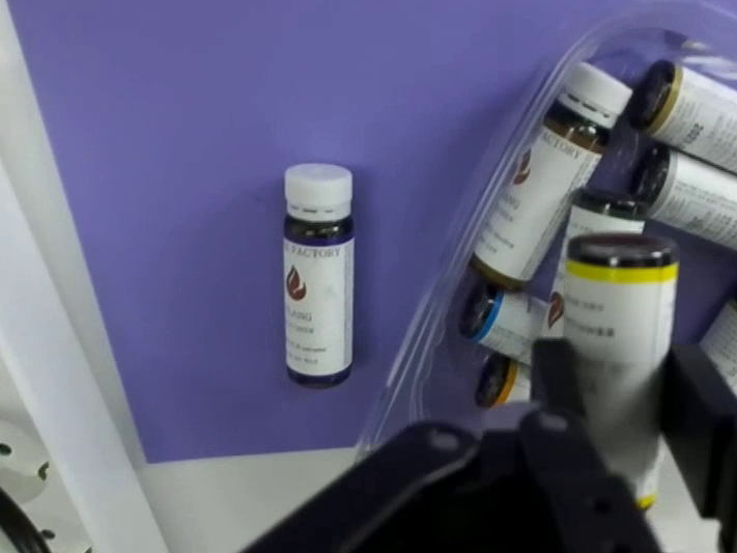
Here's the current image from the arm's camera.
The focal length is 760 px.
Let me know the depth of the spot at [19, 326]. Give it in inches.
roughly 10.9in
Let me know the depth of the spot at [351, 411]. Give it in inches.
roughly 12.5in
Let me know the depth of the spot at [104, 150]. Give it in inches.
roughly 10.9in
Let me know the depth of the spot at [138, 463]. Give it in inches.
roughly 13.2in
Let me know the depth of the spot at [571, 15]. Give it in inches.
roughly 9.7in
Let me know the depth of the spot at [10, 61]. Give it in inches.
roughly 10.5in
